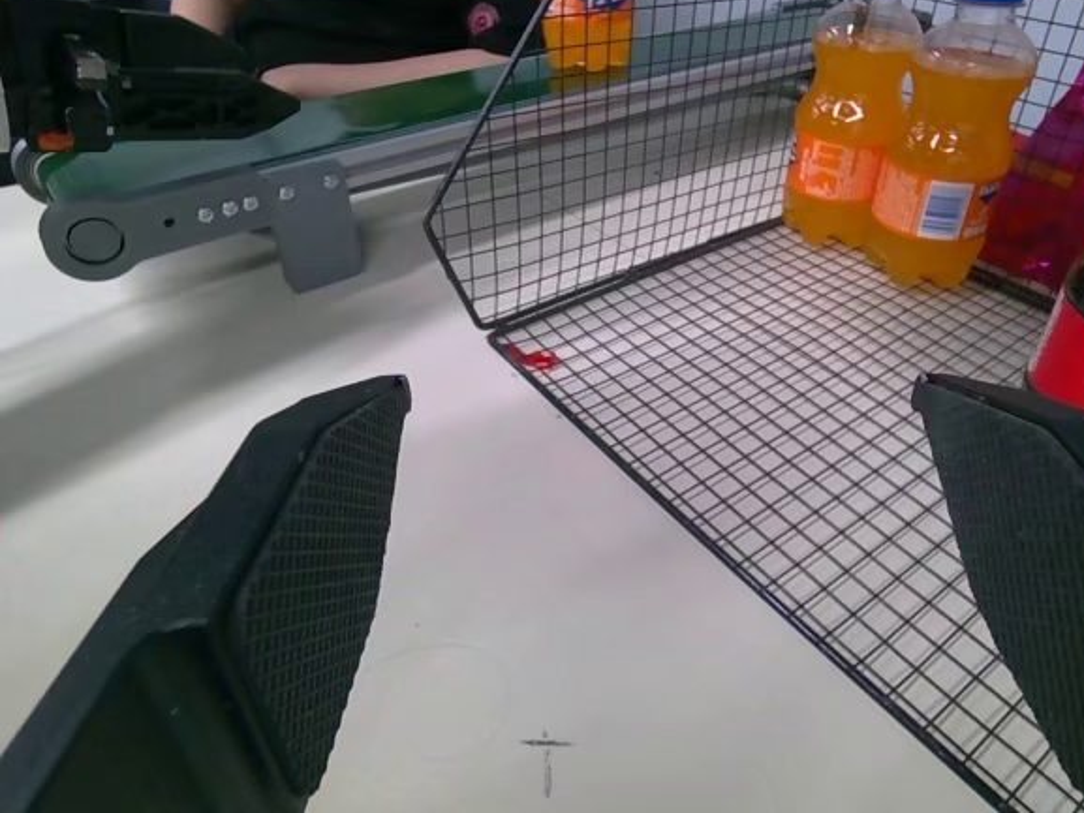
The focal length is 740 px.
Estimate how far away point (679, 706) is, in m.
0.22
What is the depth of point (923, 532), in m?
0.28
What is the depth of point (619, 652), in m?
0.24
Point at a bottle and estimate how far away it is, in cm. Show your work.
Location: (945, 166)
Opposite edges: (909, 108), (1010, 138)
Span in pixels = √((1010 − 909)² + (138 − 108)²) = 105 px
Actual span ≈ 5.1 cm
Depth = focal length × actual span / span in pixels = 740 × 5.1 / 105 = 35.9 cm
